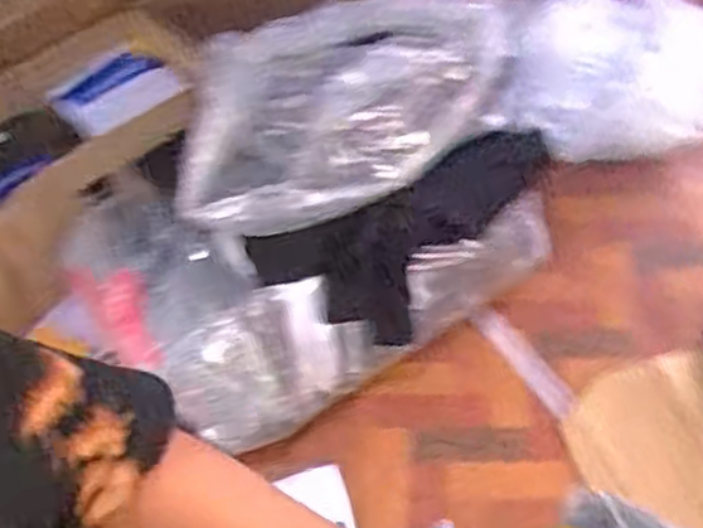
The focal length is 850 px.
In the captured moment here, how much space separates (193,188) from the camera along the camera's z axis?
143.3 cm

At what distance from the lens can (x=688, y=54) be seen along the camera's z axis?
6.396ft

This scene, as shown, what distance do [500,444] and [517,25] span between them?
2.835 feet

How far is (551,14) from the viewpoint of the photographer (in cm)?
182.1

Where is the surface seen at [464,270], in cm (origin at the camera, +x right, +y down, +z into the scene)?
(21.3, 1.2, 158.3)

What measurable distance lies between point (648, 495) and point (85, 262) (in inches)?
43.94

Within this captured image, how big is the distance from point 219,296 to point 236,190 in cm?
18.1

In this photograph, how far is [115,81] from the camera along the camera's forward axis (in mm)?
1968

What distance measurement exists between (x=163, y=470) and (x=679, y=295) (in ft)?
4.531

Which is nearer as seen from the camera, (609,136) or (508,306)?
(508,306)

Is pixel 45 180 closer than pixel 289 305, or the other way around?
pixel 289 305

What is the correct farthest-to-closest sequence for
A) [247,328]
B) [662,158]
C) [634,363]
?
[662,158], [634,363], [247,328]

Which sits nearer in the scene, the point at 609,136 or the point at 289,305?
the point at 289,305

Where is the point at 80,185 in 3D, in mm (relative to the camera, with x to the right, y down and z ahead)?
(-564, -161, 1867)

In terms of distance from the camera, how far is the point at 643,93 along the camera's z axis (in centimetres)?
184.5

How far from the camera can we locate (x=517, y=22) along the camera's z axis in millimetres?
1777

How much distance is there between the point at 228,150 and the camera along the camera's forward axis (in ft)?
4.599

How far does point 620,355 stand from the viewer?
156.0cm

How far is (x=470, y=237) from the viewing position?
1.463 metres

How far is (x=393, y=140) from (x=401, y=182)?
2.90 inches

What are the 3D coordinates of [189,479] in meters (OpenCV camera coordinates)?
(-0.080, 0.108, 0.431)

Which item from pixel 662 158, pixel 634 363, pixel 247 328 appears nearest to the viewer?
pixel 247 328

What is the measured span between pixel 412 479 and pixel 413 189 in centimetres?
51.9
